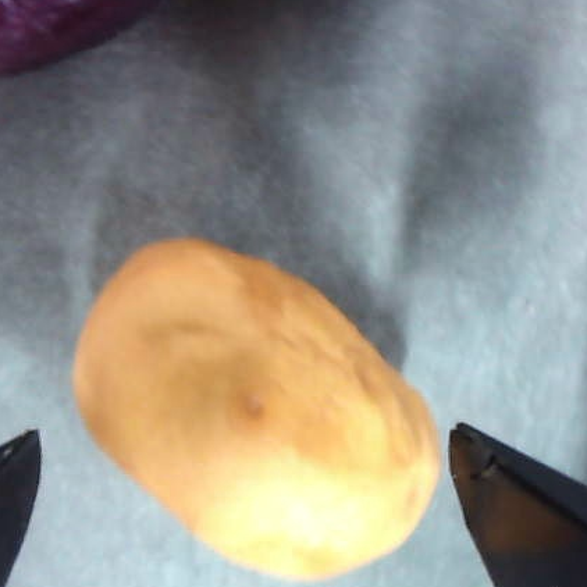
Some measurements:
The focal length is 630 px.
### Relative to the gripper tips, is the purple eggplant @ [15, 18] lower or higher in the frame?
Higher.

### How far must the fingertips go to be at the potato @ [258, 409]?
1.5 cm.

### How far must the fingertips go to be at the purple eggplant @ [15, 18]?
9.5 cm.

